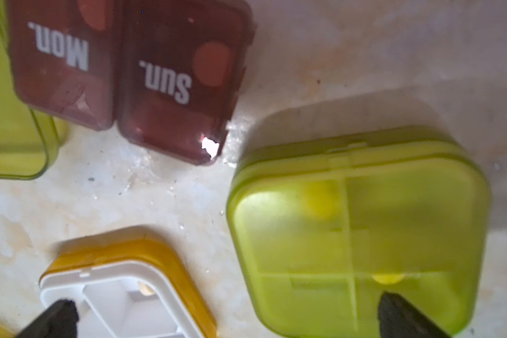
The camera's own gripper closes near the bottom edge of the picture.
Query: How far is the brown box at pixel (210, 148) from me, looking through this camera in mm? Leave out the unit.
Result: 82
Query: to point at the brown box at pixel (210, 148) how must the gripper move in left right and up down
Answer in mm.
Result: 4 left; 51 up
